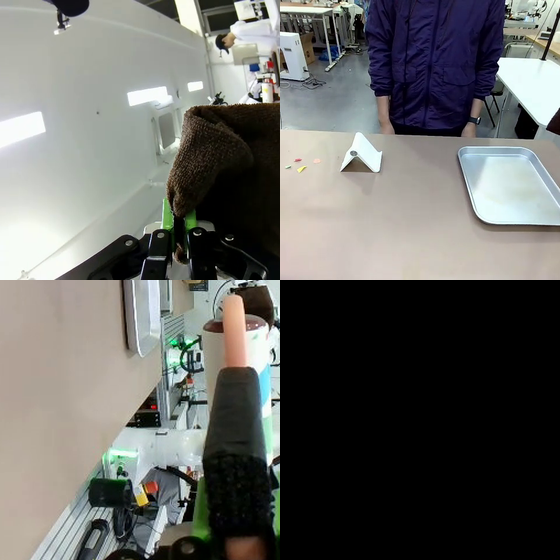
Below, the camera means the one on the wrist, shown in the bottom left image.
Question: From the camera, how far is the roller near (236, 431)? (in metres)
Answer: 0.115 m.

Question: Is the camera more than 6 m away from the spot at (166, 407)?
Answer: No.

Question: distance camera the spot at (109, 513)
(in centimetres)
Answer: 117.6 cm.

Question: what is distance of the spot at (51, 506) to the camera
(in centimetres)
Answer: 52.0 cm.

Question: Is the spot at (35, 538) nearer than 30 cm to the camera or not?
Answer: No.

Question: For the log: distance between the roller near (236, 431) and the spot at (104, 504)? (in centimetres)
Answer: 99.9 cm.

